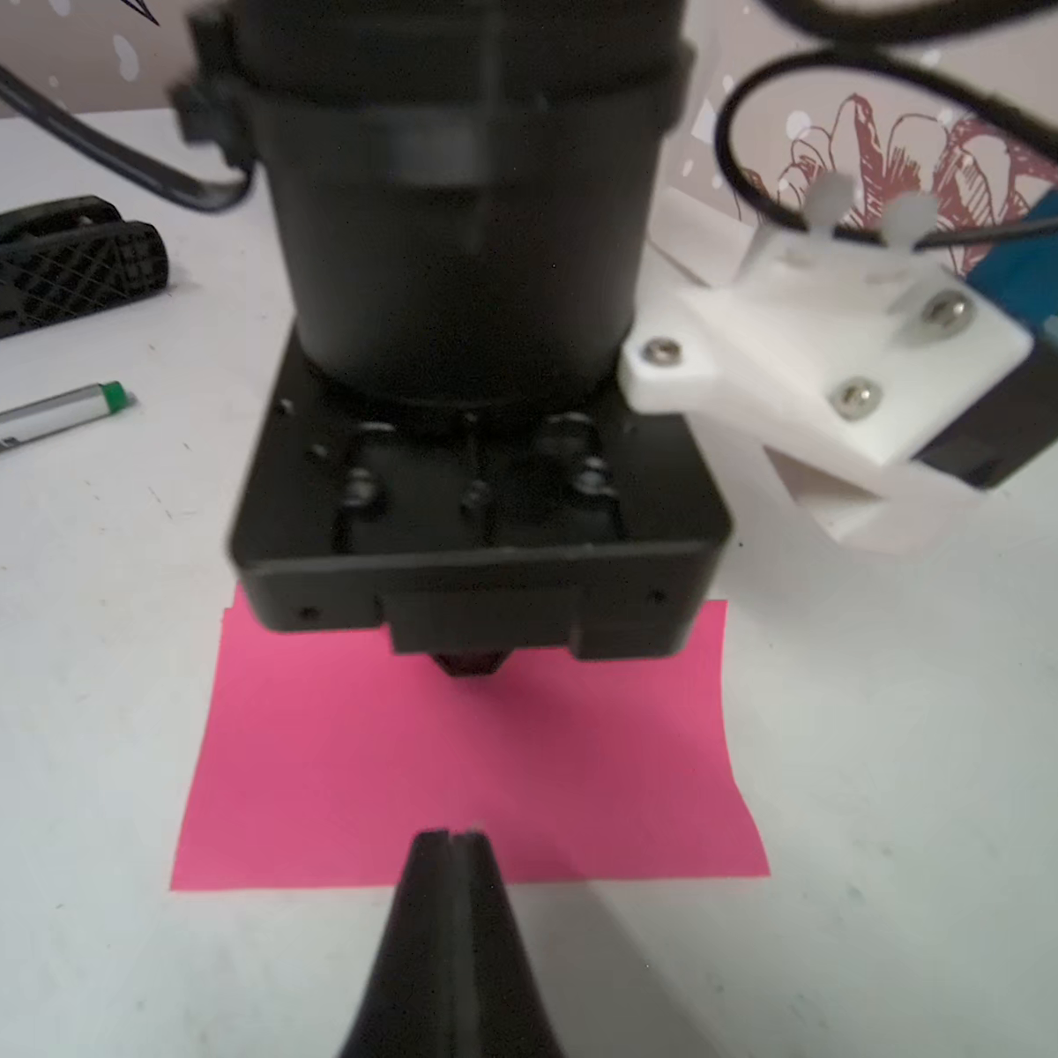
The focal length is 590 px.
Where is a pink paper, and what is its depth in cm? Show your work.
Location: (563, 755)
Opposite edges: (204, 743), (723, 731)
Apparent size = √((723 − 204)² + (743 − 731)²) = 519 px
True size ≈ 14.8 cm
Depth = focal length × true size ÷ apparent size = 590 × 14.8 ÷ 519 = 16.8 cm
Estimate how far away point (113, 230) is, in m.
0.25
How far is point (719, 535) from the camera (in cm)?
7.6
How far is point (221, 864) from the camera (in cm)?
13.6
